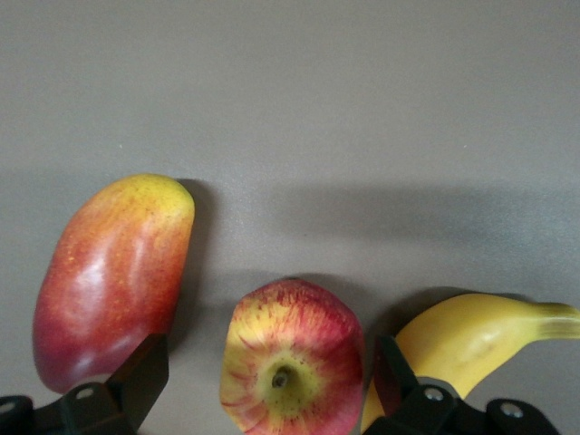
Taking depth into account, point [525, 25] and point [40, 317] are 29.0 centimeters apart.
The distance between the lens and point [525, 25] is 19.1 centimeters.
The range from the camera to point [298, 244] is 20.4 centimeters.
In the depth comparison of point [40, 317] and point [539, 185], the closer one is point [40, 317].
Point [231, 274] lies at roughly 20.8 centimeters from the camera.
